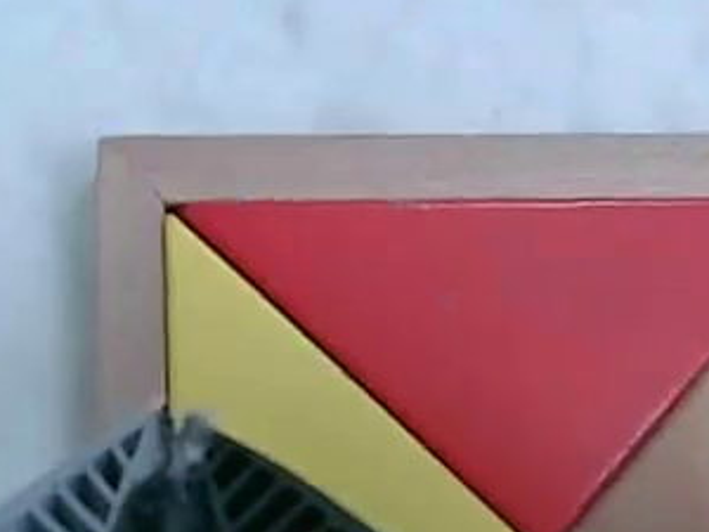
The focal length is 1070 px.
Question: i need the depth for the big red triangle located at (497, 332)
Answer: About 14.3 centimetres from the camera.

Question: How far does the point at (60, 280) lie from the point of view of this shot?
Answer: Maybe 14.0 centimetres.

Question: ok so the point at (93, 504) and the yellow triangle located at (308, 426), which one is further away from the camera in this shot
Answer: The yellow triangle located at (308, 426) is the more distant one.

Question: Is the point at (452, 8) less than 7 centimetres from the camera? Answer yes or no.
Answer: no

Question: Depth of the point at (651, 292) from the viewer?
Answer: 14.8 centimetres from the camera.

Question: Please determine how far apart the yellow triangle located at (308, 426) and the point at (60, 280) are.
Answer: I'd say 3.8 centimetres.

